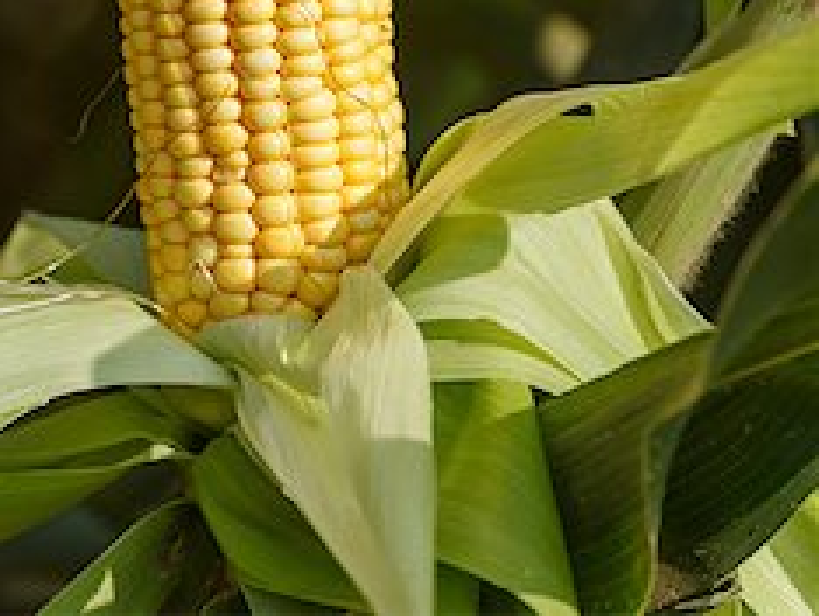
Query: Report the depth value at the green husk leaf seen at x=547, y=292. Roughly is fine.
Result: approx. 72cm
